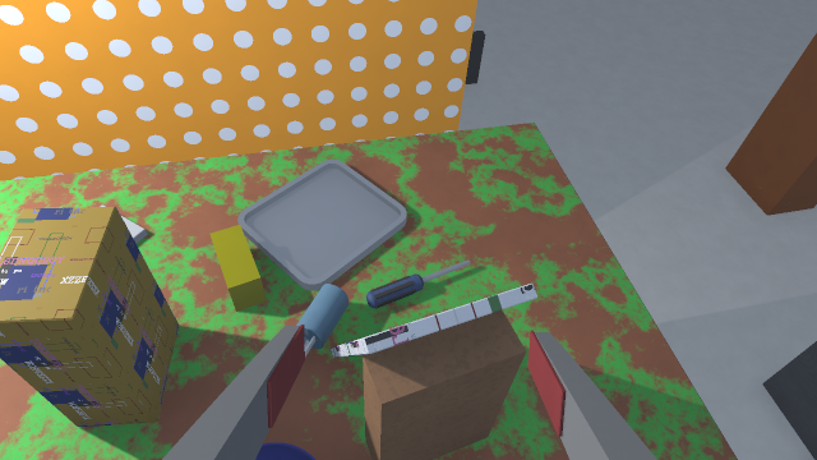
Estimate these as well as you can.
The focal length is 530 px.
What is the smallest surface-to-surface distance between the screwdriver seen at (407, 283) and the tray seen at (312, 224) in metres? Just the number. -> 0.036
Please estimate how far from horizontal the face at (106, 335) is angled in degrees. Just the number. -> 90
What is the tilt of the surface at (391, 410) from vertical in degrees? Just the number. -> 0
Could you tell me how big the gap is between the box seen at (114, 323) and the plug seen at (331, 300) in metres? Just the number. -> 0.095
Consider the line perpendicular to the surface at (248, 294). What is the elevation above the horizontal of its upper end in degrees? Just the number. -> 0
